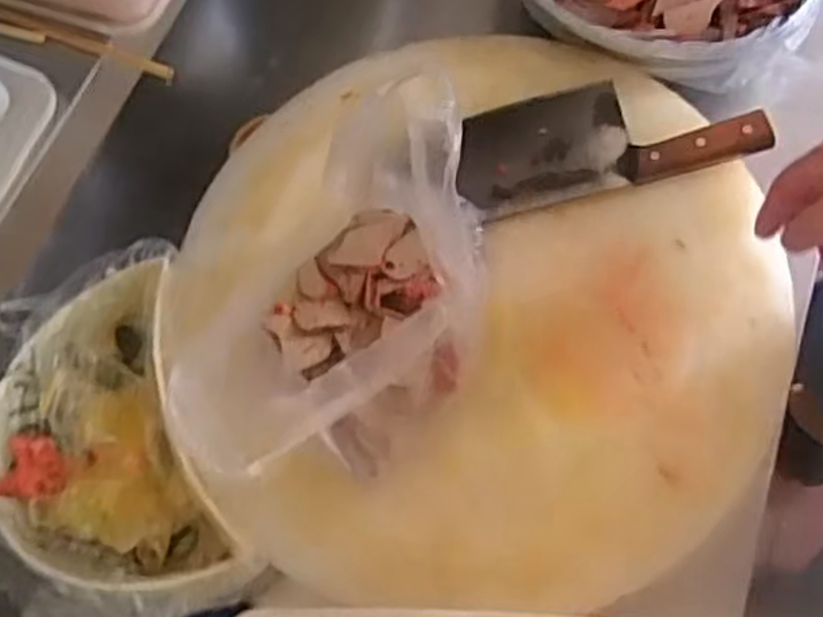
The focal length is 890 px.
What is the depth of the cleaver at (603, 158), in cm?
72.5
